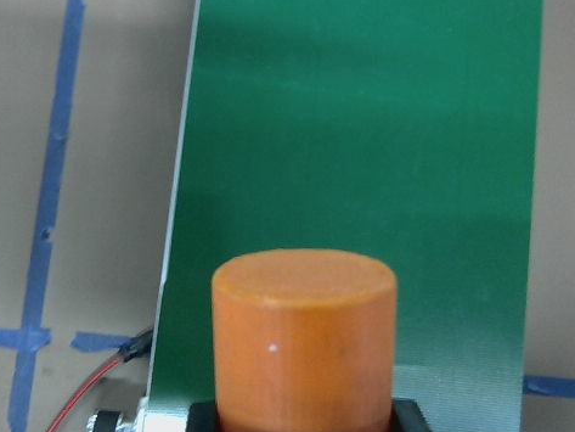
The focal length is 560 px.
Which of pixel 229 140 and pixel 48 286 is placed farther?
pixel 48 286

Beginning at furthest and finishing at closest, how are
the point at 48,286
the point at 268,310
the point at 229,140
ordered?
the point at 48,286, the point at 229,140, the point at 268,310

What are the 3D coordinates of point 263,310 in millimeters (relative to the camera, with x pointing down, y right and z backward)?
(21, -5, -122)

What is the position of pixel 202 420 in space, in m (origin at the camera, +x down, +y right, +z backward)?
(0.052, -0.022, -0.142)

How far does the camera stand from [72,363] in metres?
0.280

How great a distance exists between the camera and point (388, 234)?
0.231 m

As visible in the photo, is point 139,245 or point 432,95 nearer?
point 432,95

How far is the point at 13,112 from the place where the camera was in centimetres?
29.1

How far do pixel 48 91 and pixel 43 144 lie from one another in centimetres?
2.8

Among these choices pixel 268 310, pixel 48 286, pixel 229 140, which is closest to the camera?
pixel 268 310

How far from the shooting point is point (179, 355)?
0.214 metres

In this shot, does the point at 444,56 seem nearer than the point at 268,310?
No

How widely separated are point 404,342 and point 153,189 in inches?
5.92

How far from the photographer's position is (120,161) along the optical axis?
0.295 m

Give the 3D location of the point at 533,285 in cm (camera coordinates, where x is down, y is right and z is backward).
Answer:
(3.8, 13.4, -31.5)

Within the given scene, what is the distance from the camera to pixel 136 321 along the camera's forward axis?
28.6 cm

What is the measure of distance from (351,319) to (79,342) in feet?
0.666

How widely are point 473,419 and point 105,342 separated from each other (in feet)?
0.582

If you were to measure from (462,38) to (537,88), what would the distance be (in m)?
0.039

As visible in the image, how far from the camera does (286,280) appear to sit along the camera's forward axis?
132mm

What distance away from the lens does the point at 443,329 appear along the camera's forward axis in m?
0.229

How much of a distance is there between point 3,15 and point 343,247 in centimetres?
22.2

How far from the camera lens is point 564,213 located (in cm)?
32.2
